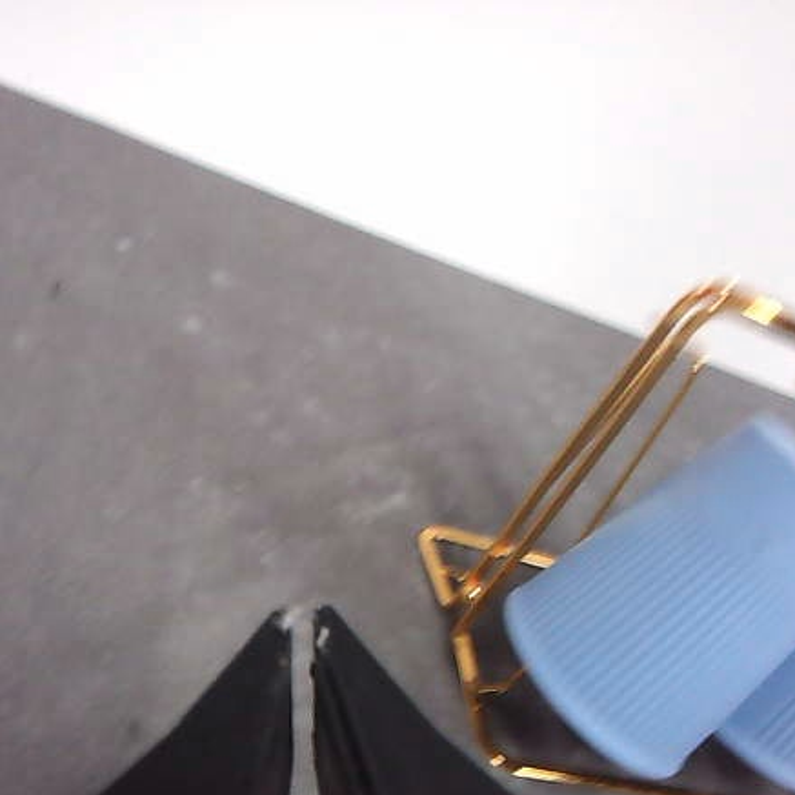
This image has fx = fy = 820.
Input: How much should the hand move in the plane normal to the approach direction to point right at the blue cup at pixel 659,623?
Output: Right: 11.6 centimetres; down: 8.1 centimetres.
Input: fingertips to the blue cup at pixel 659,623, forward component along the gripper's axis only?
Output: ~12.8 centimetres.
